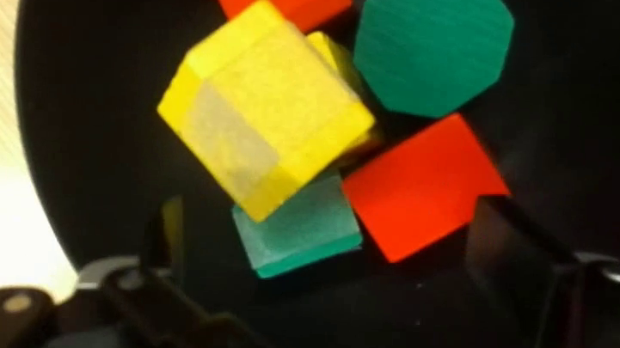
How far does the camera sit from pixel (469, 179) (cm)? Maybe 17 centimeters.
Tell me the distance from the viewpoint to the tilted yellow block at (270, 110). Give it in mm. Depth: 146 millimeters.
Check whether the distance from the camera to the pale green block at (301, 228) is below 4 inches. no
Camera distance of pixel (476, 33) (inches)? It's roughly 6 inches from the lens.
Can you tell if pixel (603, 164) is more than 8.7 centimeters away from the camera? yes
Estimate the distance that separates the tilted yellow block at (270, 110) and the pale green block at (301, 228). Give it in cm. Roughly 4 centimeters.
